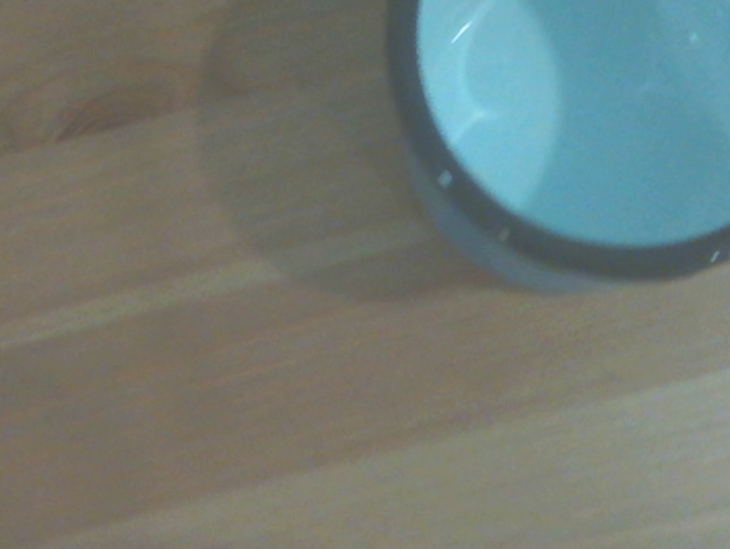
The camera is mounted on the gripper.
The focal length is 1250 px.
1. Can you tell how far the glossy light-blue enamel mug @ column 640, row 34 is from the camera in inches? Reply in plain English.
The distance between the lens and the glossy light-blue enamel mug @ column 640, row 34 is 11.7 inches.
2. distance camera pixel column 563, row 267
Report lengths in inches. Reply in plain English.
Along the camera's viewing axis, pixel column 563, row 267 is 8.9 inches out.
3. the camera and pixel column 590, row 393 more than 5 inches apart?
yes
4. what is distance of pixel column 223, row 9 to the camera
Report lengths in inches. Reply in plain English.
Looking through the camera, pixel column 223, row 9 is about 12.3 inches away.
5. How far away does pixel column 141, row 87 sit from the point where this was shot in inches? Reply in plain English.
The range from the camera to pixel column 141, row 87 is 12.2 inches.
